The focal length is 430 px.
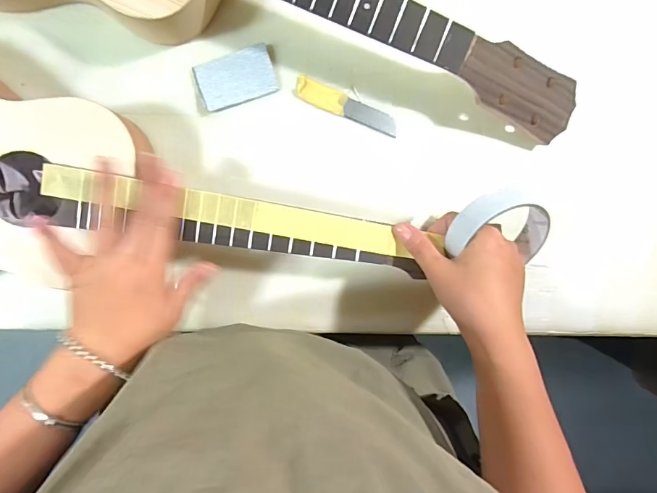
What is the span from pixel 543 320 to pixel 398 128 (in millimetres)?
242

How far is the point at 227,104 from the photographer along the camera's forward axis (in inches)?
15.40

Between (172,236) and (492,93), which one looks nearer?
(172,236)

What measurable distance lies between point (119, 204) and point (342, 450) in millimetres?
260

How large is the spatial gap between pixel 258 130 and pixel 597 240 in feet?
1.153

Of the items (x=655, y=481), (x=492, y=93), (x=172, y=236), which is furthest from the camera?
(x=655, y=481)

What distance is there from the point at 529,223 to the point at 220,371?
286 mm

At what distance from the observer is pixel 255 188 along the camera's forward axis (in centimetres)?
40.9

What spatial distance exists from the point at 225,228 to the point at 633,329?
0.420 meters

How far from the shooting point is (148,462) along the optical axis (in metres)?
0.158

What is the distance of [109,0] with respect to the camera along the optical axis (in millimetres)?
315

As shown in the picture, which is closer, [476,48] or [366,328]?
[476,48]

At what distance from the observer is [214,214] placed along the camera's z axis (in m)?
0.345

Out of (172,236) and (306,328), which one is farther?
(306,328)

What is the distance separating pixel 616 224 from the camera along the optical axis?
1.448 ft

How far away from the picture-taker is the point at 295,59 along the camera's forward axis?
0.397 metres

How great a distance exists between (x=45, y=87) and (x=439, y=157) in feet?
1.195

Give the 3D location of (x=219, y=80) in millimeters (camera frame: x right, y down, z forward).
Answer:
(-99, -149, 387)

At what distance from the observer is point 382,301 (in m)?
0.431

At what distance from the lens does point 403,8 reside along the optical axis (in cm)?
33.9

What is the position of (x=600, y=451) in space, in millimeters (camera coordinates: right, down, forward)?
(927, 698, 1511)

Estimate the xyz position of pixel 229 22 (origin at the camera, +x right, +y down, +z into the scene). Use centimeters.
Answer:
(-8.9, -20.1, 38.7)

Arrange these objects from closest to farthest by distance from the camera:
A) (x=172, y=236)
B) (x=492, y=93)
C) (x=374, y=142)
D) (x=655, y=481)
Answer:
(x=172, y=236), (x=492, y=93), (x=374, y=142), (x=655, y=481)
